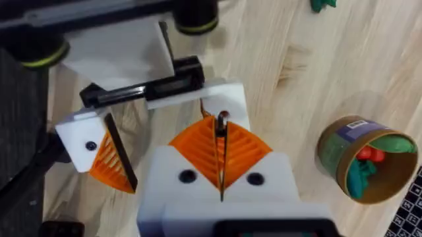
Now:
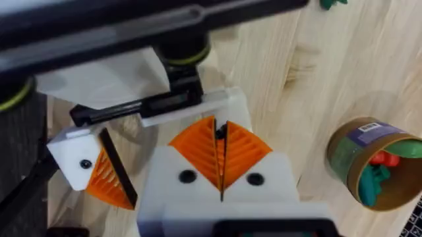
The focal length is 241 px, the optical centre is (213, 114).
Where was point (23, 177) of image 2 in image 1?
[11, 178]
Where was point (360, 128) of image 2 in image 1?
[348, 125]
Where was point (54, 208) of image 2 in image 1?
[50, 201]
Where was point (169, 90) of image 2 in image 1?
[173, 74]
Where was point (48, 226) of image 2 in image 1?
[43, 220]
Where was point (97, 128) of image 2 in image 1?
[103, 112]
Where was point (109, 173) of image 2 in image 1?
[111, 158]
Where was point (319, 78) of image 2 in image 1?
[310, 77]
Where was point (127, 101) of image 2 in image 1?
[134, 84]
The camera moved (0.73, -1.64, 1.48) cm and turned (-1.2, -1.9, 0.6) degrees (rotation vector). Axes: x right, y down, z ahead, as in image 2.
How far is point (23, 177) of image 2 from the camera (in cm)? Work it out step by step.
Match in image 1: (11, 178)
Lens distortion: small
Without the rotation = (11, 178) rotated by (1.2, 1.9, -0.6) degrees = (26, 173)
Parallax in y = 173 - 177 = -4 px, too small to triangulate
Estimated depth ≈ 131.7 cm
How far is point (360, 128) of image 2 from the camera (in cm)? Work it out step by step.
Match in image 1: (348, 125)
Lens distortion: small
Without the rotation = (348, 125) rotated by (1.2, 1.9, -0.6) degrees = (359, 119)
Parallax in y = 119 - 128 = -9 px, too small to triangulate
Estimated depth ≈ 41.7 cm
